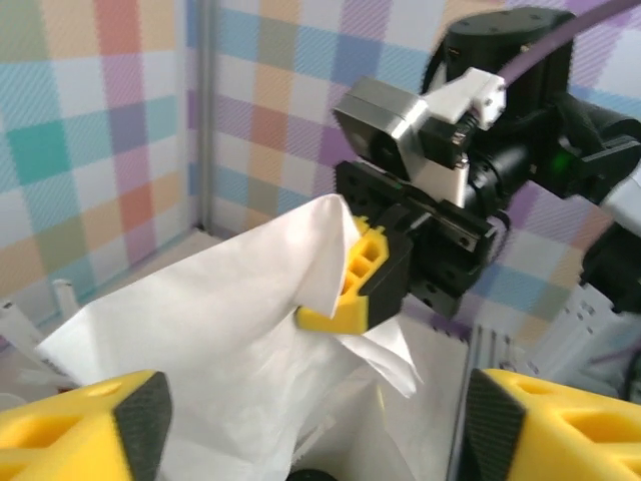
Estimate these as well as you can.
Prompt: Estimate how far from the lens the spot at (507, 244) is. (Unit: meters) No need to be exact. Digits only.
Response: 0.78

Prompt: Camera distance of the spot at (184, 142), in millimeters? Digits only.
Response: 925

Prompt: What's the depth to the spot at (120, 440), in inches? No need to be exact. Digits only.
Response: 3

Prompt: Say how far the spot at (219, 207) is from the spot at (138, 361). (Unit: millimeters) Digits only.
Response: 918

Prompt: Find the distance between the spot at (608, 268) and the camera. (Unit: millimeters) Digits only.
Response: 435

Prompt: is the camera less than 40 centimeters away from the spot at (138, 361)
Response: yes

